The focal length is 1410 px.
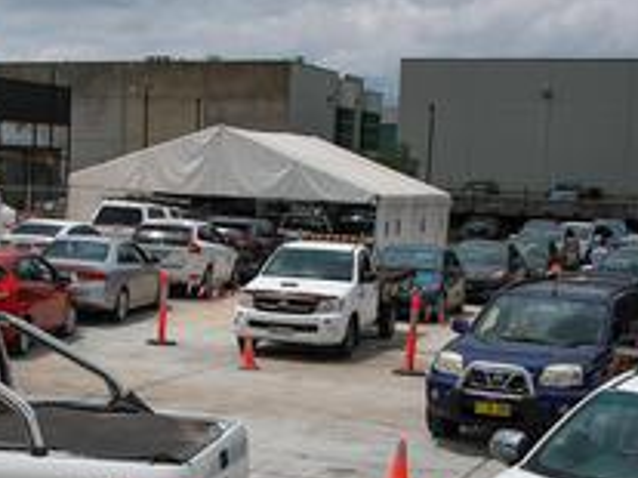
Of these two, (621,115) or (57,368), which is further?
(621,115)

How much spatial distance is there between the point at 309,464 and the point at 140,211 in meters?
24.5

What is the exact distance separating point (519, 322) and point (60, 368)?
6796mm

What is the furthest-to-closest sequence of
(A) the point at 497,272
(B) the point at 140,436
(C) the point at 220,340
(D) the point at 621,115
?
(D) the point at 621,115
(A) the point at 497,272
(C) the point at 220,340
(B) the point at 140,436

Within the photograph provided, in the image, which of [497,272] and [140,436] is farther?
[497,272]

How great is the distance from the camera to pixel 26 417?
653 cm

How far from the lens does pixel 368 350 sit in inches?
924

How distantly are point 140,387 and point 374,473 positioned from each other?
5.56 meters

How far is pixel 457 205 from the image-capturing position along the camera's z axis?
80.7 meters

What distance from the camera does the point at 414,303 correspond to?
72.4ft

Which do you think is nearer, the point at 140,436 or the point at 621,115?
the point at 140,436

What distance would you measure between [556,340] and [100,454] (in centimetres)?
924

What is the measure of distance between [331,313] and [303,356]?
1.33m

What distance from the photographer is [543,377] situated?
46.7 ft

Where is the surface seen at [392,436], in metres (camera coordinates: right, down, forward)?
(0.78, 2.12, 15.32)

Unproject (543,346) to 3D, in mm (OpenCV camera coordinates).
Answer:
(2244, 1114, 14867)

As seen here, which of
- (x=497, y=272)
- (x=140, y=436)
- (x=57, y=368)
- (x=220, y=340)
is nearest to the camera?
(x=140, y=436)

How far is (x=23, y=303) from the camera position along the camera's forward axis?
20402 mm

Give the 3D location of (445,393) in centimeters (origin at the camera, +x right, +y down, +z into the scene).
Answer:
(126, 158, 1467)

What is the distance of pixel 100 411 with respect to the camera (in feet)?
25.6

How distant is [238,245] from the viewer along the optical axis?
3761 cm

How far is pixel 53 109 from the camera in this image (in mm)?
58708

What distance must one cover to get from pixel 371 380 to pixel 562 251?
25.3 metres
